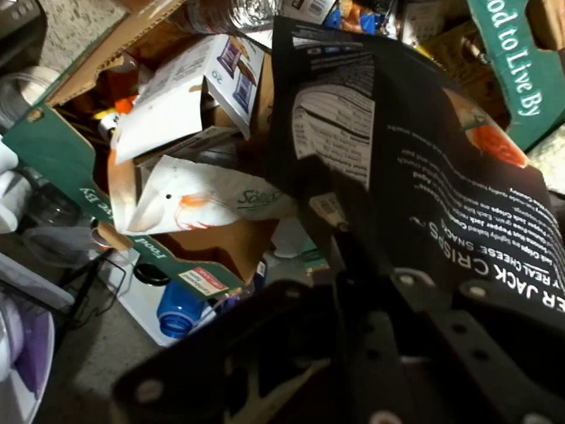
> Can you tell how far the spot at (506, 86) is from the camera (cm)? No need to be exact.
44 centimeters.
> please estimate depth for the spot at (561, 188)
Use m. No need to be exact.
Roughly 0.44 meters from the viewpoint.
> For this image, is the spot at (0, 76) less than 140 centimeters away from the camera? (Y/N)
Y
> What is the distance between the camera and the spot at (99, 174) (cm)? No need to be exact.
Looks like 60 centimeters.
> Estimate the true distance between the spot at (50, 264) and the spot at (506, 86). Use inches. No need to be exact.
Close to 42 inches.
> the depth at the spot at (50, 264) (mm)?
Its depth is about 1081 millimeters.
